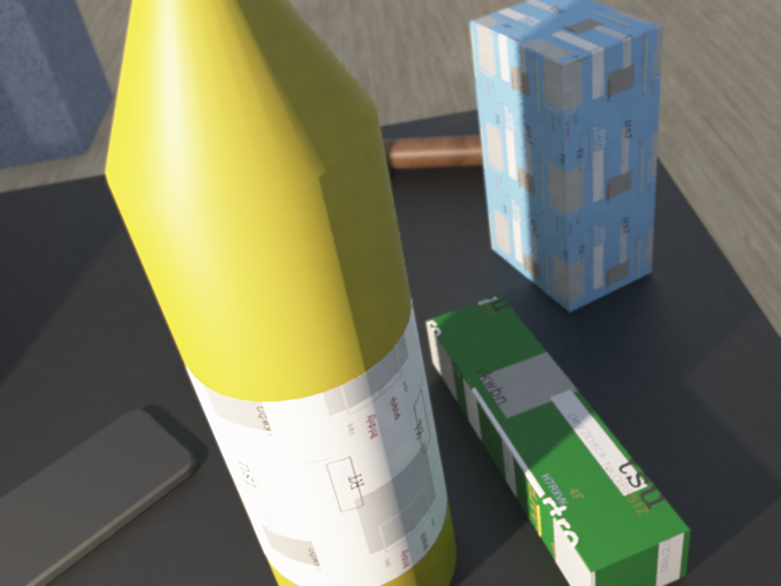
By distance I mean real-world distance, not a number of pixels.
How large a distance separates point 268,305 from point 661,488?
0.252 m

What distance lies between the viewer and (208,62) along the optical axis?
222 millimetres

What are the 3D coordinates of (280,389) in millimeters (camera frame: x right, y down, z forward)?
(-37, 32, 273)

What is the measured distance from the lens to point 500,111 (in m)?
0.498

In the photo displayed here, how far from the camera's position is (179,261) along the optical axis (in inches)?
9.66

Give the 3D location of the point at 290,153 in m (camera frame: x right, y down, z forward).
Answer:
(-0.028, -0.039, 0.230)

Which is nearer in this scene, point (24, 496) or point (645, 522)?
point (645, 522)

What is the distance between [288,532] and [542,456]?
132 mm

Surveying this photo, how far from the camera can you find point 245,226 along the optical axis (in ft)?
0.765

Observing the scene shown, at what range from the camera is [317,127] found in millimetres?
234

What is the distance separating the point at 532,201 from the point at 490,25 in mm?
108

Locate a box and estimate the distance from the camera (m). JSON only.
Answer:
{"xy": [570, 142], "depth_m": 0.450}

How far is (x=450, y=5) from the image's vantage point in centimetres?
272.1

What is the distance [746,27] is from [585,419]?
85.24 inches

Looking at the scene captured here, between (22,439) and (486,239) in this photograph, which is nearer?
(22,439)

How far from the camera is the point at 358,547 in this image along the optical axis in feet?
1.077

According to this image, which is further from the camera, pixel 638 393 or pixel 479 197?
pixel 479 197

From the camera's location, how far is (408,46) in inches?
98.35
